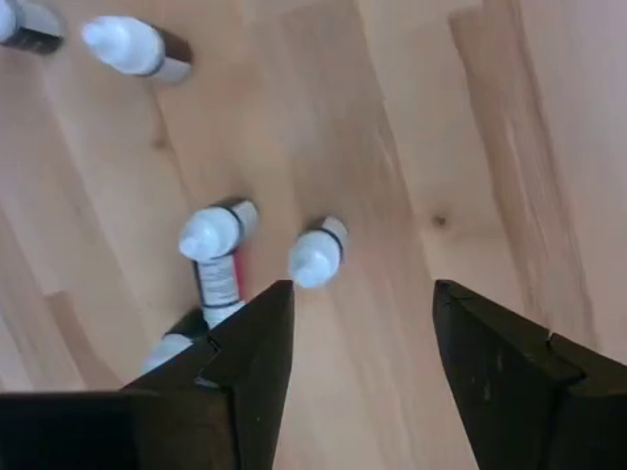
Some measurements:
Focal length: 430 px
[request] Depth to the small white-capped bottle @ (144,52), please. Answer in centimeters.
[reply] Close to 13.9cm.
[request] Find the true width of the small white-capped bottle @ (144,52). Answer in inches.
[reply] 0.7in or so.
